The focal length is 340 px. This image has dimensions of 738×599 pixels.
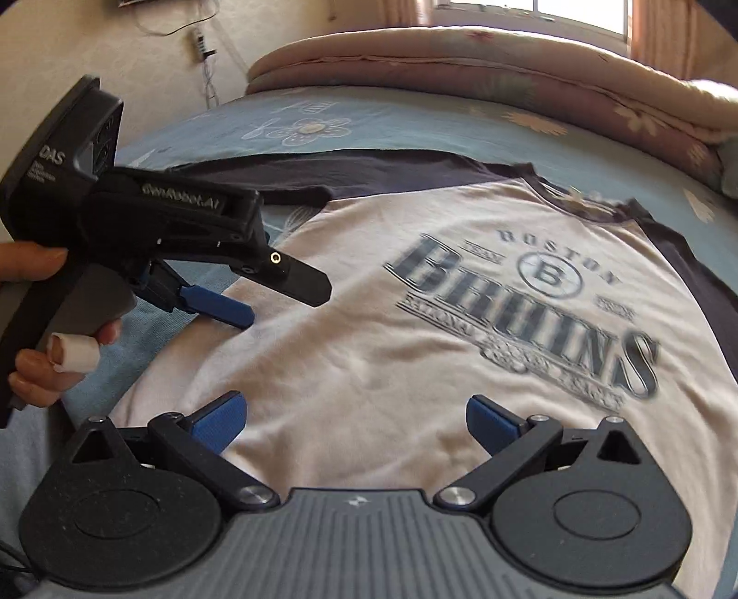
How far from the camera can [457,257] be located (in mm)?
281

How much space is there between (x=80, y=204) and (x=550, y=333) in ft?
0.94

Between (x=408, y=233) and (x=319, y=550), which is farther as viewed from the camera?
(x=408, y=233)

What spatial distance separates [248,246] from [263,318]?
0.387 ft

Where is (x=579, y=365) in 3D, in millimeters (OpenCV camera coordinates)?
(150, 34, 195)

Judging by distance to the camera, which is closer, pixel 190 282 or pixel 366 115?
pixel 190 282

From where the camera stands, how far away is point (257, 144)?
0.55m

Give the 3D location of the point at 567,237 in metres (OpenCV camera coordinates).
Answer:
(0.214, -0.080, 0.296)

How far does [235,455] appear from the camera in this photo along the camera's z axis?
0.581 ft

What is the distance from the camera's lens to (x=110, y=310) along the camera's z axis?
14.0cm

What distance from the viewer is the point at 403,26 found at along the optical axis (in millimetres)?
1744

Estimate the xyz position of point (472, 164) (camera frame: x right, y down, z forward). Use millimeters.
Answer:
(155, -204, 412)

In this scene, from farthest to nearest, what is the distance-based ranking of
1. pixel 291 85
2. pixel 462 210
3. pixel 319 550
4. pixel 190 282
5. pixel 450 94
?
pixel 291 85 > pixel 450 94 > pixel 462 210 > pixel 190 282 > pixel 319 550

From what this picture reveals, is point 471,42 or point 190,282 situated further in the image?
point 471,42

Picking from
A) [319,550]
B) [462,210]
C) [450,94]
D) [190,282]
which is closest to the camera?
[319,550]

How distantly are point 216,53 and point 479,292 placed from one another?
6.498 feet

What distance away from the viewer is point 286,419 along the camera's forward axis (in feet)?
0.63

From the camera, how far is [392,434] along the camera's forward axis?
0.589 ft

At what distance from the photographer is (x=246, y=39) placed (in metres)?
1.43

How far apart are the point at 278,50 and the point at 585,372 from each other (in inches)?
56.41

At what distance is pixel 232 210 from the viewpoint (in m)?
0.12

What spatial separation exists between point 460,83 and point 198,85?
1.42m

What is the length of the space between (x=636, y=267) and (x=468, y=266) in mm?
185
